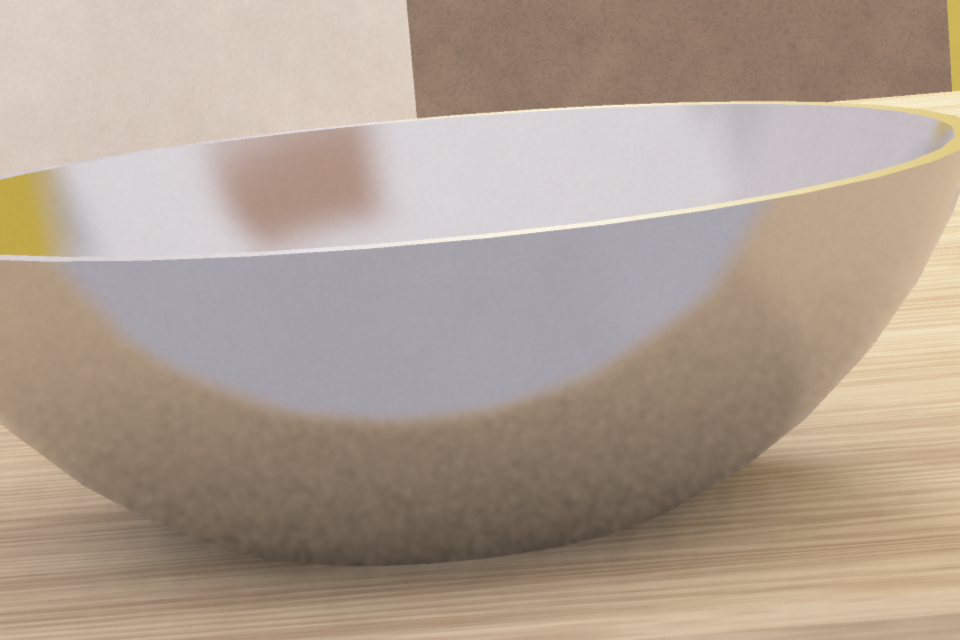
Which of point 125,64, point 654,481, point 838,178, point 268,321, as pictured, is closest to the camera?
point 268,321

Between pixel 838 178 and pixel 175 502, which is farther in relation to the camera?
pixel 838 178

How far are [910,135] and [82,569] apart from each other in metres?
0.125

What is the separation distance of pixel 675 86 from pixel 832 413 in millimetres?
2868

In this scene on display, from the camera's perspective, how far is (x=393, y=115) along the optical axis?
23.33 inches

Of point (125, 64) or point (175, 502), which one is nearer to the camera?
point (175, 502)

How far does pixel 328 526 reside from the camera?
31.5 centimetres

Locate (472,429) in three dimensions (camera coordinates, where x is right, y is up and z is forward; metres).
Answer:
(-0.001, -0.012, 0.298)

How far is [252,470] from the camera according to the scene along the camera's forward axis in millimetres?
306

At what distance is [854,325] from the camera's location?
319 millimetres

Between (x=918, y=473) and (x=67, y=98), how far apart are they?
0.813ft

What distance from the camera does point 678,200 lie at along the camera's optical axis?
405 mm

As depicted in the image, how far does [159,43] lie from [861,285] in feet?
0.894

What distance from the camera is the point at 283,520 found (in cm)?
31.5

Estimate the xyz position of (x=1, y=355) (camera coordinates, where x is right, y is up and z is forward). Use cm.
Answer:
(-5.5, -0.4, 31.1)

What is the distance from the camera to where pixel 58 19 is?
54.3cm

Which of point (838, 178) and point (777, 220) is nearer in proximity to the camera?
point (777, 220)

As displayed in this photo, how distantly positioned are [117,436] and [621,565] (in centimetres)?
6.1

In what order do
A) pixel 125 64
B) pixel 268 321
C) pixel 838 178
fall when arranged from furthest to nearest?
pixel 125 64, pixel 838 178, pixel 268 321

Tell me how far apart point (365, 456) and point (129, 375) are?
0.028 meters

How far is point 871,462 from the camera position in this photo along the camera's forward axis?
0.361 meters

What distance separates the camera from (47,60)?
0.543 metres

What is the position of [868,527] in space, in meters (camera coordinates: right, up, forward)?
(0.047, -0.025, 0.327)
